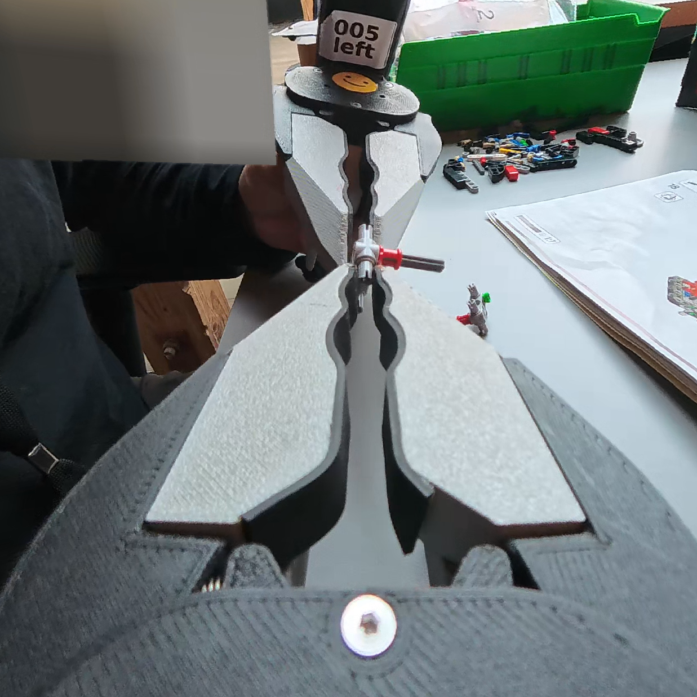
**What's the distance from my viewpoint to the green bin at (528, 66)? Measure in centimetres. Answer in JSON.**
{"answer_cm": 47.5}

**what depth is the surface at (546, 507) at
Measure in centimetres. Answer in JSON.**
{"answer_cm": 6.7}

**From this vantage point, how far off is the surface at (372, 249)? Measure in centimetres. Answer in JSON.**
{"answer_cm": 15.0}

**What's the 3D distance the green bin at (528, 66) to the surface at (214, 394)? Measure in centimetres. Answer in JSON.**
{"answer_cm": 55.4}

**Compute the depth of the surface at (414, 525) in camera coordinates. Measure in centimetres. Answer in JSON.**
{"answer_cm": 7.7}

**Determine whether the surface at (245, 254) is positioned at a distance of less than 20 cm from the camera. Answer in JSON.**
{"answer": false}

